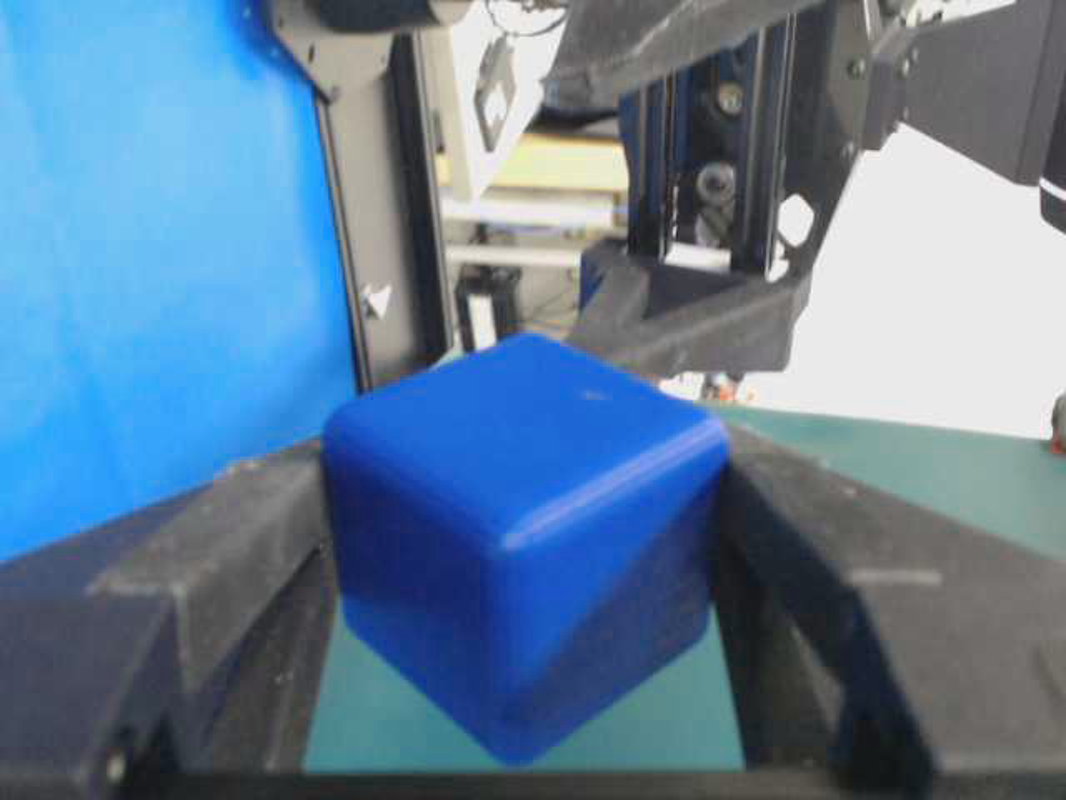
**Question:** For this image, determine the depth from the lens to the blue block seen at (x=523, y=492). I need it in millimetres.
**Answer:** 121 mm

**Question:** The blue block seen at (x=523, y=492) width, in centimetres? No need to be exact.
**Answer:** 5 cm

